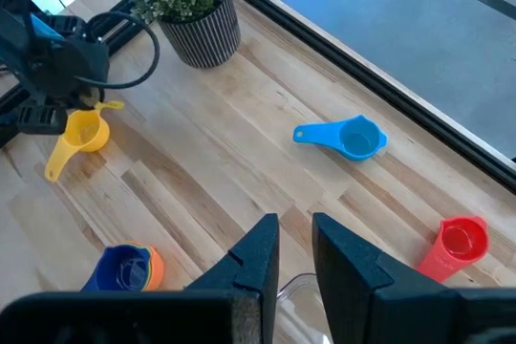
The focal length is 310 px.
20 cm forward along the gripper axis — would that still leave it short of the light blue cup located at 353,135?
yes

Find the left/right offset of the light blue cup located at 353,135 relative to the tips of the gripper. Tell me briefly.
12 cm to the right or so.

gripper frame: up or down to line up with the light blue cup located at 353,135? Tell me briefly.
It's down.

